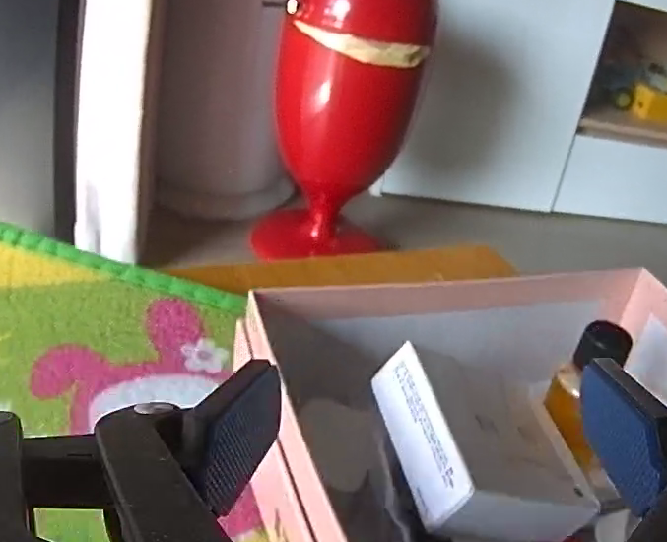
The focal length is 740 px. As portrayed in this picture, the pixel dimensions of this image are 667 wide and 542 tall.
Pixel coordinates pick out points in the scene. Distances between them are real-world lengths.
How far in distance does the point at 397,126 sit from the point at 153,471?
1150 millimetres

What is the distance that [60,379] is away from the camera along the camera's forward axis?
0.310 meters

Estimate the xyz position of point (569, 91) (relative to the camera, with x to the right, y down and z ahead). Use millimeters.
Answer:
(542, -412, 1602)

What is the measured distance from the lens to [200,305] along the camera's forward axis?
0.369 metres

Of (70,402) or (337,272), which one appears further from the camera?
(337,272)

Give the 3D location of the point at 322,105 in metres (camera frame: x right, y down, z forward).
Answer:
(-0.019, -0.258, 1.143)

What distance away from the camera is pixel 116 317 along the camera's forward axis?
35.1 cm

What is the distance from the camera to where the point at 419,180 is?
5.594 ft

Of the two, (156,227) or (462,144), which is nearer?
(156,227)

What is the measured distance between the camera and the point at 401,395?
0.251 meters

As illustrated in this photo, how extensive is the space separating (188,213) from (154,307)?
3.702 feet

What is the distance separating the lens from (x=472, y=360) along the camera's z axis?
33.0 cm

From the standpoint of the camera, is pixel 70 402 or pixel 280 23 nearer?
pixel 70 402

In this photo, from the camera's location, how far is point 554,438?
0.272 metres

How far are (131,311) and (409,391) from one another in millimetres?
166

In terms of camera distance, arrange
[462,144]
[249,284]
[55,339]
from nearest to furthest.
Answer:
[55,339], [249,284], [462,144]

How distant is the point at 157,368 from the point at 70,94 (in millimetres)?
885

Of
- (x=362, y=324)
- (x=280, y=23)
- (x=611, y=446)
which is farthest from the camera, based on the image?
(x=280, y=23)

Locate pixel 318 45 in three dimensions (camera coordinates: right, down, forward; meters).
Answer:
(-0.027, -0.343, 1.094)

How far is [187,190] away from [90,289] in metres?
1.095

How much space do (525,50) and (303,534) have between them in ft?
4.961

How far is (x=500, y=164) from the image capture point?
1696mm

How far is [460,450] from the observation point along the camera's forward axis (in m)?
0.224
